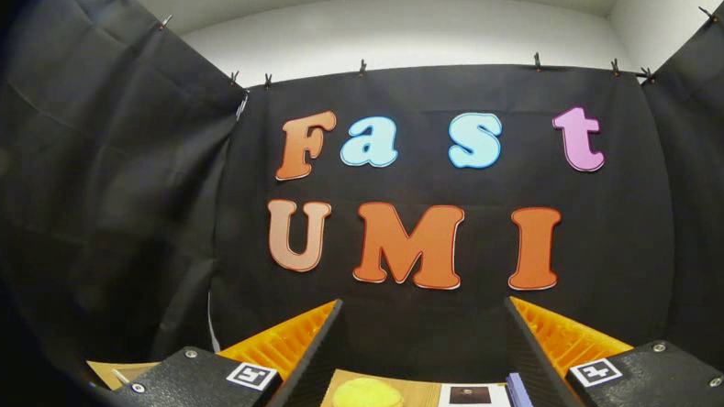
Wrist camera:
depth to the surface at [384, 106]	1.26 meters.
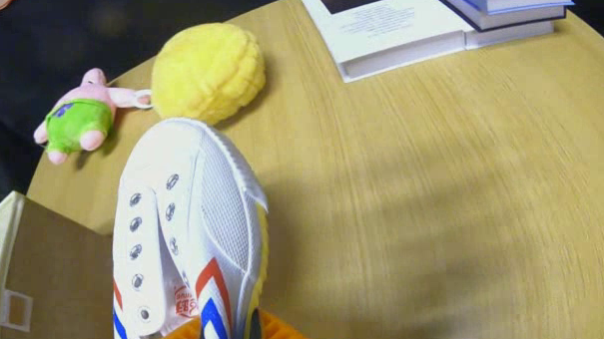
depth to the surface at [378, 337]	0.22 meters.
